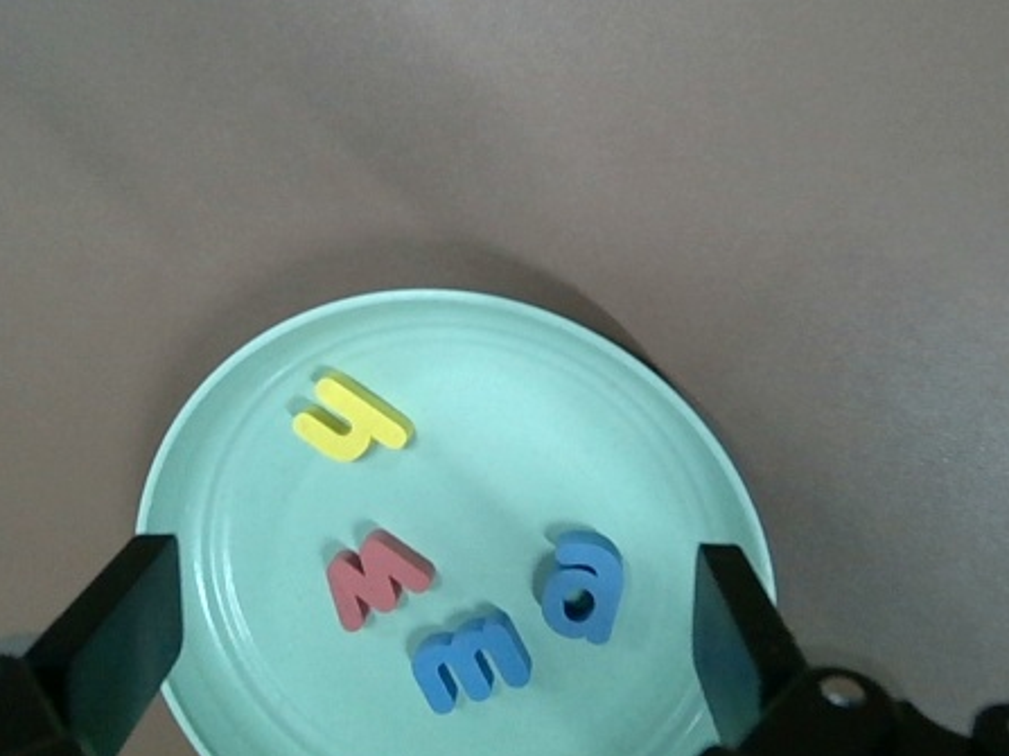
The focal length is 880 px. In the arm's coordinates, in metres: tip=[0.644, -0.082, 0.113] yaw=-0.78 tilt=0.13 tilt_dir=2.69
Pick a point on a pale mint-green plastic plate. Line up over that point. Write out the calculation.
Pale mint-green plastic plate: pixel (549, 432)
Spot straight below the gripper: (508, 403)
Offset right in the image ≈ 0.013 m
Offset up in the image ≈ -0.009 m
Image right, in the arm's axes = (cos(yaw), sin(yaw)) = (cos(-0.78), sin(-0.78)) = (0.711, -0.703)
Image up, in the arm's axes = (-sin(yaw), cos(yaw)) = (0.703, 0.711)
Move = offset right × image right + offset up × image up = 0.013 × (0.711, -0.703) + (-0.009) × (0.703, 0.711) = (0.003, -0.016) m
Goal = tip + move = (0.644, -0.082) + (0.003, -0.016) = (0.647, -0.098) m
Length of the move = √(0.003² + (-0.016)²) = 0.016 m
Lined up before the move (within 0.02 m)? 0.016 < 0.02, so yes
